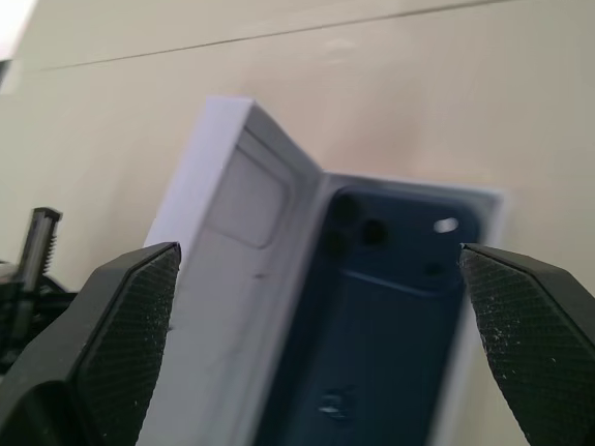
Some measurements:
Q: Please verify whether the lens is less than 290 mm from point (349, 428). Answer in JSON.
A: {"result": true}
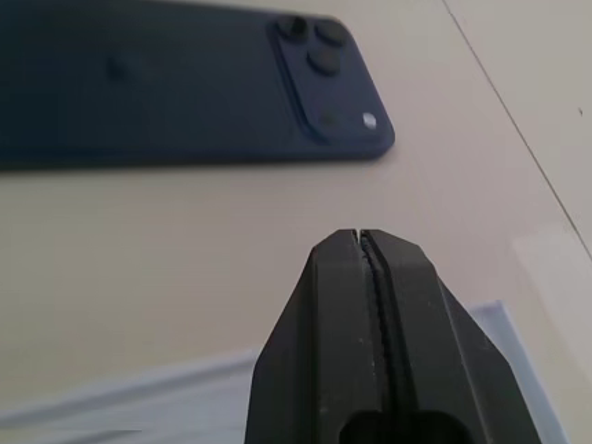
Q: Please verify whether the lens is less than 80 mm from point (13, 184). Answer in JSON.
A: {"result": false}
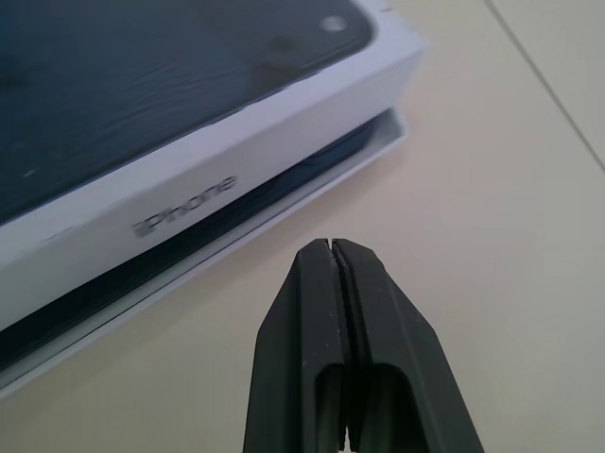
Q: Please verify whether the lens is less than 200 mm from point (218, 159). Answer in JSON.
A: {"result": true}
